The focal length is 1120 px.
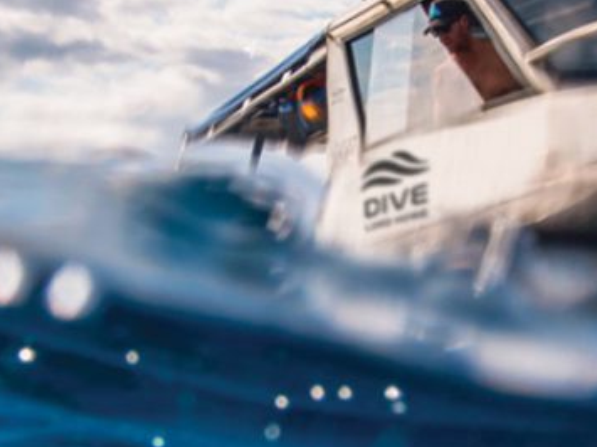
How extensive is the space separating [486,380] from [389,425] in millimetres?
826

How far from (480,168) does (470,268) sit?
511 millimetres

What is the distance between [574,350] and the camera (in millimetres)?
4903

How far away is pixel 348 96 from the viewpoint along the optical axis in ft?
20.9

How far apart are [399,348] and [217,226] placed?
1116mm

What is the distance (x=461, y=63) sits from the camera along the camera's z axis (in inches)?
220

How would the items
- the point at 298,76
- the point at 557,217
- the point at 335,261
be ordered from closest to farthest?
the point at 557,217 → the point at 335,261 → the point at 298,76

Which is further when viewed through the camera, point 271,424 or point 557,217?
point 271,424

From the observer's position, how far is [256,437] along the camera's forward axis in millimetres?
6000

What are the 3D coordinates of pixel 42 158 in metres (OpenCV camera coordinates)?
(-1.14, -0.30, 5.15)

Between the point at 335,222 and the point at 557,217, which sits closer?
the point at 557,217

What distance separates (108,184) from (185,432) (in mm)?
1567

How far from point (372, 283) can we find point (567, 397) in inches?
41.8

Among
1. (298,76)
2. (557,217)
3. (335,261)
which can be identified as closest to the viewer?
(557,217)

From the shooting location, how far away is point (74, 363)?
552 centimetres

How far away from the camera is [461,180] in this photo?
17.3 ft

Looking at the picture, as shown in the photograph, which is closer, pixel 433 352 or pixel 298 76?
pixel 433 352

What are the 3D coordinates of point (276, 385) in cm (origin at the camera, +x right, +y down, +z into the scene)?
(-10, 77, 546)

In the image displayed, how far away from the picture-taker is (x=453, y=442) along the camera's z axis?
563 cm

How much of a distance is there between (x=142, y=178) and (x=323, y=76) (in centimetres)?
206

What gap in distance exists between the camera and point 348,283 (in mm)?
5341

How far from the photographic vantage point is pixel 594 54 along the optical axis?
522 centimetres

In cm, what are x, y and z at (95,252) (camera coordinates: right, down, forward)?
(-89, 12, 506)
